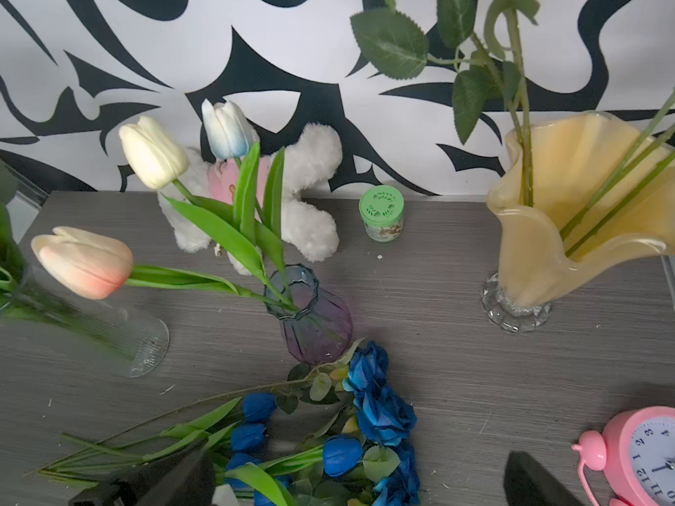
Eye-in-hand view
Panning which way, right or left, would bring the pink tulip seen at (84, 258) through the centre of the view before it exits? left
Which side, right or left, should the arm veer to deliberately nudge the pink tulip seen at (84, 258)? left
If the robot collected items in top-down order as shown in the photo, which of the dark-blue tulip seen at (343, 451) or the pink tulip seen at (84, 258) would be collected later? the dark-blue tulip
